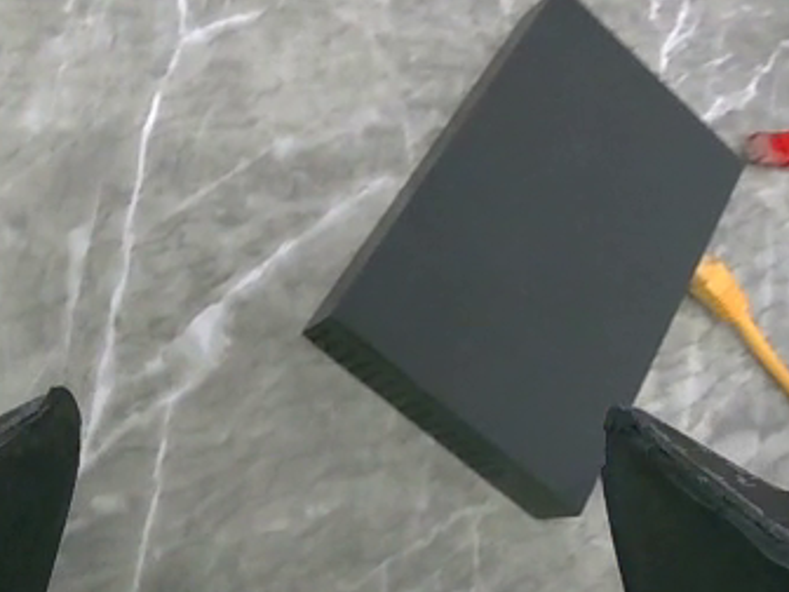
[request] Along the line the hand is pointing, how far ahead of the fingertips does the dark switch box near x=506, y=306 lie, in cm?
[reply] 10.2 cm
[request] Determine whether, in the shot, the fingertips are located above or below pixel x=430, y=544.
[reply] Above
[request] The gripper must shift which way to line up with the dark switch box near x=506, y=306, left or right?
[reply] Right
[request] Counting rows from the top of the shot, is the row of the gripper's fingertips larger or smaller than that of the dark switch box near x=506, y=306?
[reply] Larger
